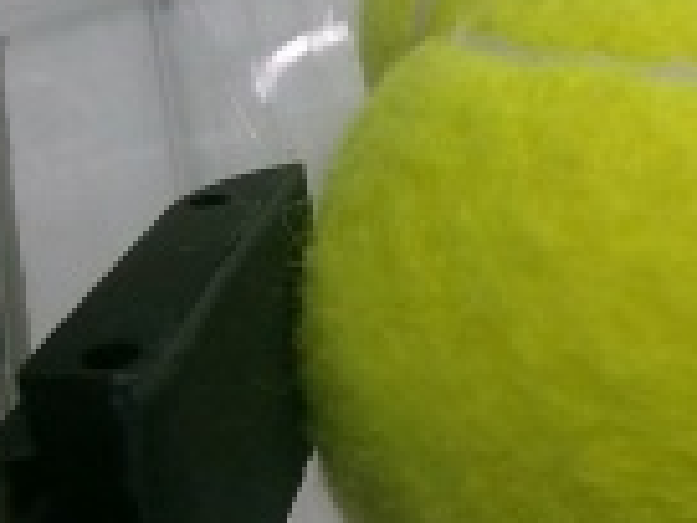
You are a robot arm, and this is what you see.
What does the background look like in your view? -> Pale grey-white with shiny reflections
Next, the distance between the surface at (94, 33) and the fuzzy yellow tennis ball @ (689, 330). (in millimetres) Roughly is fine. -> about 187 millimeters
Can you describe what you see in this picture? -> A fuzzy yellow-green tennis ball fills the right side beside a black gripper finger with two holes, with what looks like another ball behind it and a pale, shiny background.
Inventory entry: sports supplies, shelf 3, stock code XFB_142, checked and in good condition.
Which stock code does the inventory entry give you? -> XFB_142
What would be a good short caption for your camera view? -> Close-up of a tennis ball against a black gripper finger.
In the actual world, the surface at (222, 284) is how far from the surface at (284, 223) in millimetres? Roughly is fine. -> about 15 millimeters
